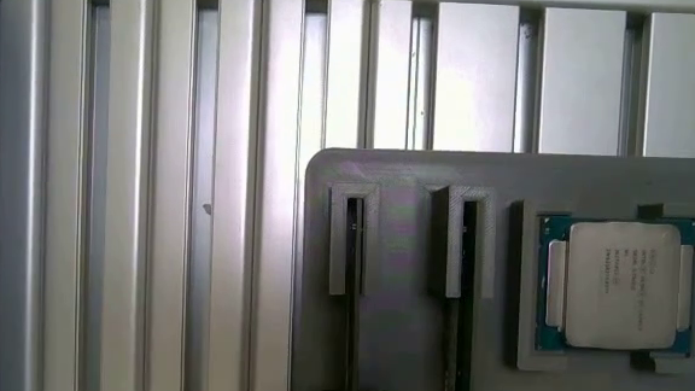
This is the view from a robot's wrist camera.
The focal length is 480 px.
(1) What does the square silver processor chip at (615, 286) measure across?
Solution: Around 0.039 metres.
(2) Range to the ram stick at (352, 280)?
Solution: Around 0.150 metres.
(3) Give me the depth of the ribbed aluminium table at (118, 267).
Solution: Around 0.180 metres.
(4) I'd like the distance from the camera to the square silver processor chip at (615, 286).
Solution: Around 0.157 metres.
